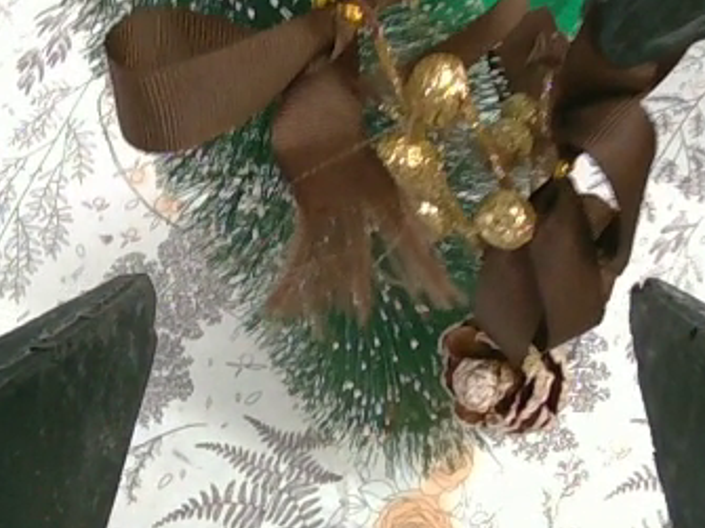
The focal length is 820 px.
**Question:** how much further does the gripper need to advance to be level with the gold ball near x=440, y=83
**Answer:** 33 mm

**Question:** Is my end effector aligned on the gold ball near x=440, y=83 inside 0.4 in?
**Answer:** nope

